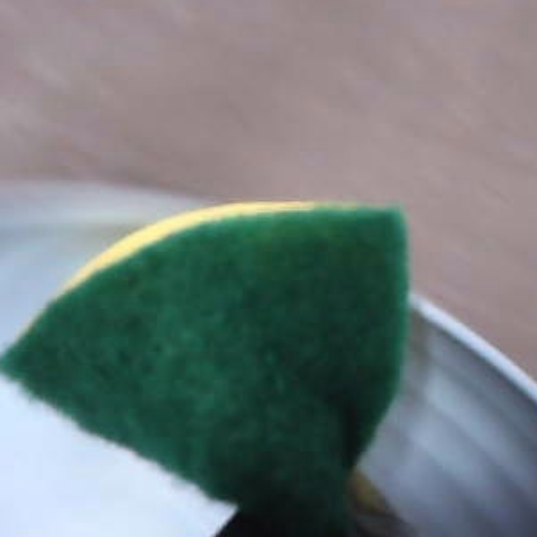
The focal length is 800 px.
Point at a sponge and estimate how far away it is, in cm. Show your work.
Location: (225, 345)
Endpoints: (110, 246), (389, 402)
Size in the image = sqrt((389 - 110)^2 + (402 - 246)^2) = 320 px
Actual size: about 4.6 cm
Depth = focal length * actual size / size in the image = 800 * 4.6 / 320 = 11.5 cm
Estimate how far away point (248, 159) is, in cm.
42.6
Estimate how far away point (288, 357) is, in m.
0.106
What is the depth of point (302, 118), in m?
0.445
